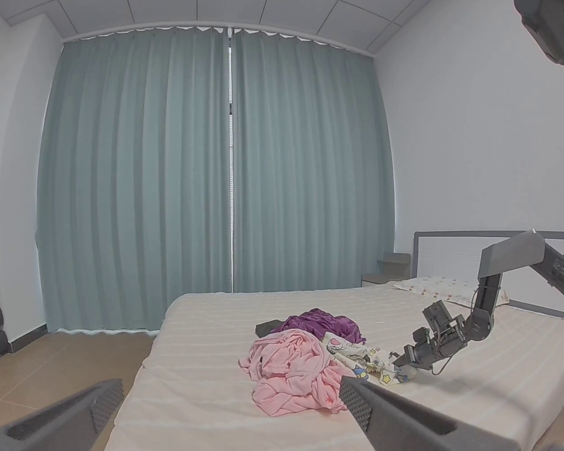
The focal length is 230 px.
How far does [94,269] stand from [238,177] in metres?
1.399

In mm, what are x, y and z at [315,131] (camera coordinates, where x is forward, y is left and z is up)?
(2111, -318, 849)

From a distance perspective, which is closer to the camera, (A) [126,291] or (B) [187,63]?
(A) [126,291]

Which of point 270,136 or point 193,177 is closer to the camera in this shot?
point 193,177

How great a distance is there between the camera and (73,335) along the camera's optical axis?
50.95 inches

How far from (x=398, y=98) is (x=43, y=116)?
3351 millimetres

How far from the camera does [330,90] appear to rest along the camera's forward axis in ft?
7.286

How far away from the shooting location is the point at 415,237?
2.041 meters

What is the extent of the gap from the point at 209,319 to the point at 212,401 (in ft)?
1.843

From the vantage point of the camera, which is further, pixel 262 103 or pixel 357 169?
pixel 357 169

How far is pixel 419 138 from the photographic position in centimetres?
202.4

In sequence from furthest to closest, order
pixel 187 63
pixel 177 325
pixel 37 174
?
pixel 187 63
pixel 37 174
pixel 177 325

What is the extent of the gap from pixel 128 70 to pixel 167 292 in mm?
2031

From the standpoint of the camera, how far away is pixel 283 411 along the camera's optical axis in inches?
14.52

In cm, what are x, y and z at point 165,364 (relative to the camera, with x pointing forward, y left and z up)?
(50.7, 31.2, -38.2)

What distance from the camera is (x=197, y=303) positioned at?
3.873ft

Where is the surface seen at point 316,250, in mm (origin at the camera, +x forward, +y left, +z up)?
(2024, -298, -209)

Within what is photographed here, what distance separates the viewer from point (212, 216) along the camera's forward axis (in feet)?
5.768

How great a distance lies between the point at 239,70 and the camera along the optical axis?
193.9cm

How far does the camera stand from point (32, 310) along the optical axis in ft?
3.576

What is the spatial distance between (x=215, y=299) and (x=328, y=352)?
3.243 ft

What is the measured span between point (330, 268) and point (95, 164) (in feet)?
7.201

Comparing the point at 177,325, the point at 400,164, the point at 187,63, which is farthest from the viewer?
the point at 400,164
